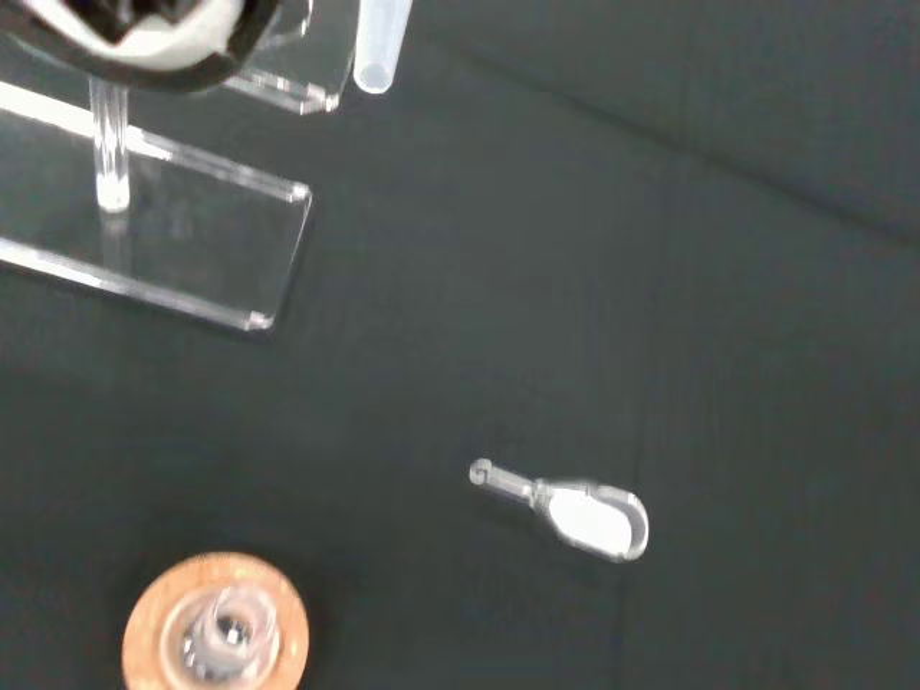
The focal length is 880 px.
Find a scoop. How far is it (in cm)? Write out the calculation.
Location: (575, 512)
Edges: (468, 470), (649, 537)
Apparent size = sqrt((649 - 468)^2 + (537 - 470)^2) = 193 px
Real size ≈ 11.0 cm
Depth = focal length * real size / apparent size = 880 * 11.0 / 193 = 50.2 cm
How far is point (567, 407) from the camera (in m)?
0.53
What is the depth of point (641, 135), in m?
0.64
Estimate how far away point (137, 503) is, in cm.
42.8
